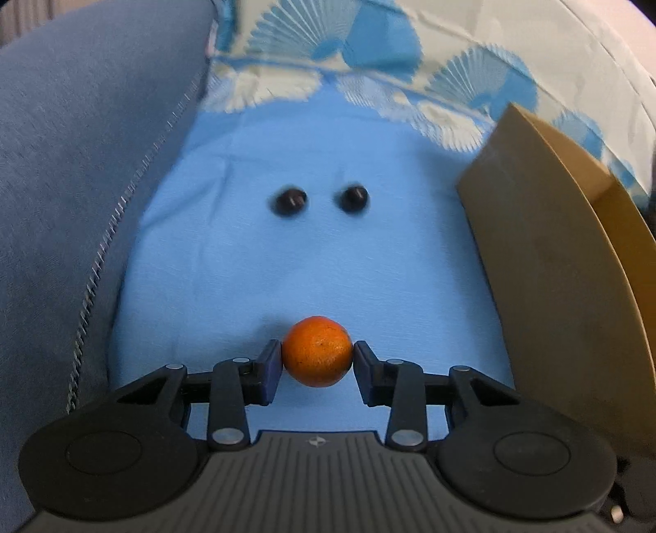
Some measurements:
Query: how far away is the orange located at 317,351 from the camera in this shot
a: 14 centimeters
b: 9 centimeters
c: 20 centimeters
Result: a
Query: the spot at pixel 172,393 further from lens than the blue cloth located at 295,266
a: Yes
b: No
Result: b
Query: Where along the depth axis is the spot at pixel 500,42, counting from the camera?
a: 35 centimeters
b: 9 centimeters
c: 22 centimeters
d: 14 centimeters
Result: a
